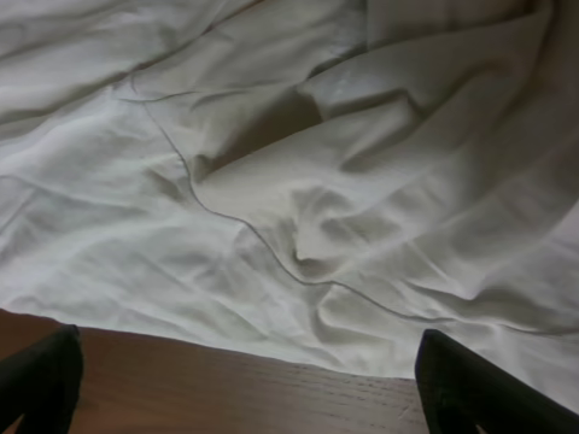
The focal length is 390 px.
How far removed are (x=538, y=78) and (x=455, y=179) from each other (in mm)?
32

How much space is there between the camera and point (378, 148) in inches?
4.33

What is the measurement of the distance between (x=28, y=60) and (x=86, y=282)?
0.10 meters

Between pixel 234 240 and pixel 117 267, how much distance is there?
0.217ft

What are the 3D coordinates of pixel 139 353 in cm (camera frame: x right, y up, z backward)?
(-8.6, -7.9, -21.6)

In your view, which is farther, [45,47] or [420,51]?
[45,47]

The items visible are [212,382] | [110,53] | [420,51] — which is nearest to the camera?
[420,51]

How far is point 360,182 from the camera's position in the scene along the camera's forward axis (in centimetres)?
11.2

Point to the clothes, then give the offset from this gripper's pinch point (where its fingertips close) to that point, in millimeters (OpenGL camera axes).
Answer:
(265, 181), offset (2, 46, -31)

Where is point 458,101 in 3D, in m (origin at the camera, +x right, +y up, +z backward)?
(0.042, 0.029, -0.103)

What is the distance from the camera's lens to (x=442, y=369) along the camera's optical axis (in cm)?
8.7

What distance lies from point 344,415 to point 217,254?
0.11 metres

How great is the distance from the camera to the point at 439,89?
106 mm

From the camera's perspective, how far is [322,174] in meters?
0.12

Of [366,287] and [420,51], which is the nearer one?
[420,51]

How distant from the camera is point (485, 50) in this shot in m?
0.10

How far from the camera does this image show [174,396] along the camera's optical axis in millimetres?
224

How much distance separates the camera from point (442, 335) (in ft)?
0.30
